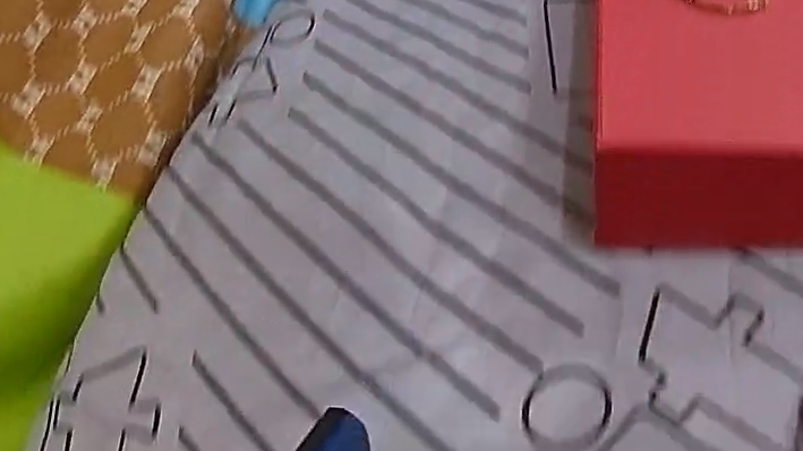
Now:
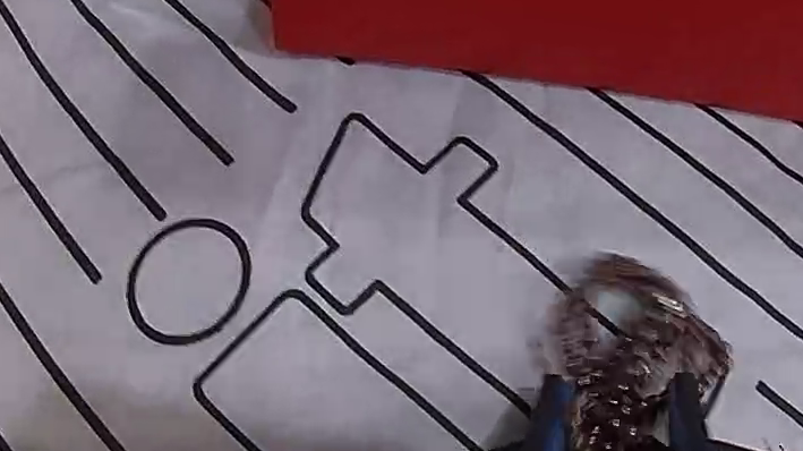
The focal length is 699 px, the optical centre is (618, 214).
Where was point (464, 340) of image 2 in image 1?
[758, 430]
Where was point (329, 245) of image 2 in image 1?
[660, 378]
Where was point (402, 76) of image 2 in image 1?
[688, 257]
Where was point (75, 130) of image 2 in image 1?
[454, 315]
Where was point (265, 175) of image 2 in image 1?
[608, 336]
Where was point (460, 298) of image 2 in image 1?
[752, 404]
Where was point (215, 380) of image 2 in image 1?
out of view
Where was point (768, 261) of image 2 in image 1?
out of view
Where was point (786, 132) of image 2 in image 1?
out of view
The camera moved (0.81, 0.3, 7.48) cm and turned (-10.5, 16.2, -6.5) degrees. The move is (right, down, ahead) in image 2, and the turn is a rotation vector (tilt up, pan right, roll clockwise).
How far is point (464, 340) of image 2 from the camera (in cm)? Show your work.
Same point in image 1: (758, 430)
Lens distortion: too large to triangulate
Depth by eye ≈ 12.9 cm
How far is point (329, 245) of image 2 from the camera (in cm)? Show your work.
Same point in image 1: (660, 378)
Lens distortion: too large to triangulate
Depth by eye ≈ 12.9 cm
